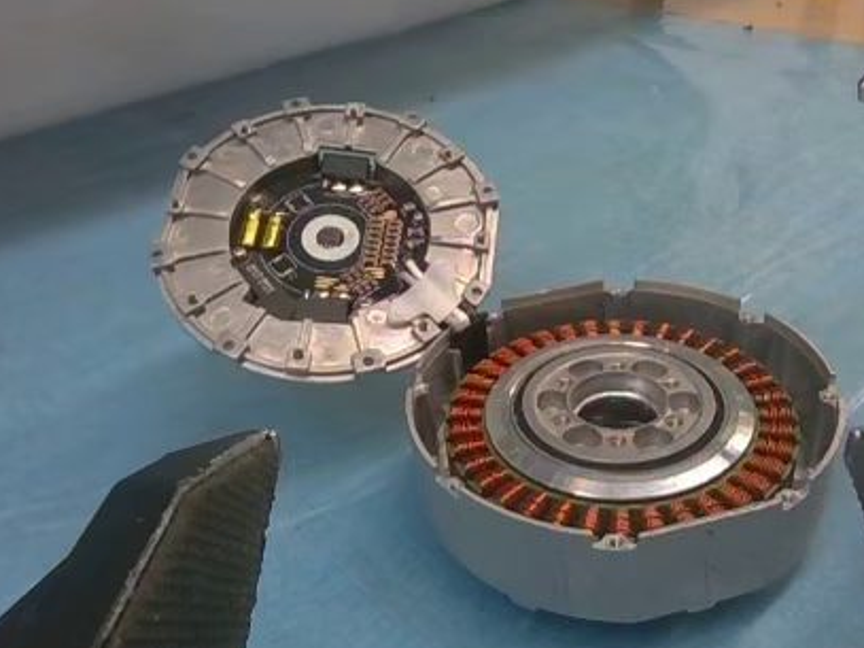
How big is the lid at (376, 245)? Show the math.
True size ≈ 8.7 cm
Edges: (163, 230), (494, 254)
Apparent size = √((494 − 163)² + (254 − 230)²) = 332 px
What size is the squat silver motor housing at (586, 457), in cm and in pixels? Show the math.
True size ≈ 9.0 cm
Edges: (424, 489), (843, 408)
Apparent size = √((843 − 424)² + (489 − 408)²) = 427 px
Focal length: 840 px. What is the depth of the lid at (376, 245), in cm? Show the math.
Distance from the camera = focal length × true size / apparent size = 840 × 8.7 / 332 = 22.0 cm
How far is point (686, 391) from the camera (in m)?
0.187
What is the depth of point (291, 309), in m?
0.213
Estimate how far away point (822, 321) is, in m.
0.264
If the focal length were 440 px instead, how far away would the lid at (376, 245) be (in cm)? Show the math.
Distance from the camera = focal length × true size / apparent size = 440 × 8.7 / 332 = 11.5 cm
